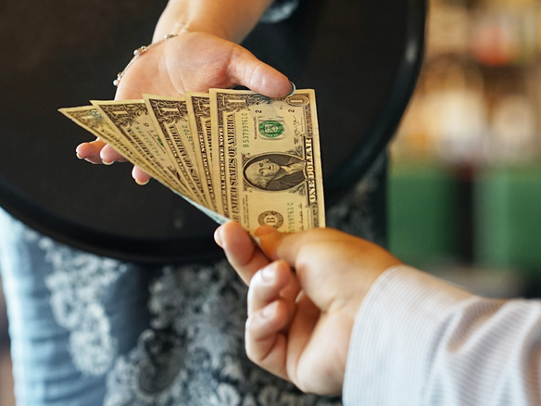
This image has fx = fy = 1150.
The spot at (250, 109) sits 76.2 cm from the camera.
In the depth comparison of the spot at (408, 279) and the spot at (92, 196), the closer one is the spot at (408, 279).
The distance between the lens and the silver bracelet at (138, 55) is 80.1 cm.
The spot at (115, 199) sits 82.9 cm from the camera.
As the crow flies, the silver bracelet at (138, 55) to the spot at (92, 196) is 10.7 cm.
